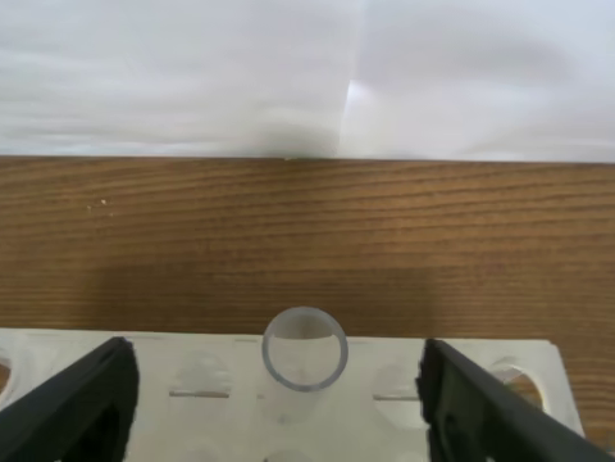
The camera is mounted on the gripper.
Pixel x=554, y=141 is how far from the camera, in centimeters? 27.2
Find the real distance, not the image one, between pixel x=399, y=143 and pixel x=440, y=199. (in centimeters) 4.4
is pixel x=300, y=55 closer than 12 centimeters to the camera No.
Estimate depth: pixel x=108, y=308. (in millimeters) 221
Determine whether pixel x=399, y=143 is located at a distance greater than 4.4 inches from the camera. Yes.
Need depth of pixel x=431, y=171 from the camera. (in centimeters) 28.0
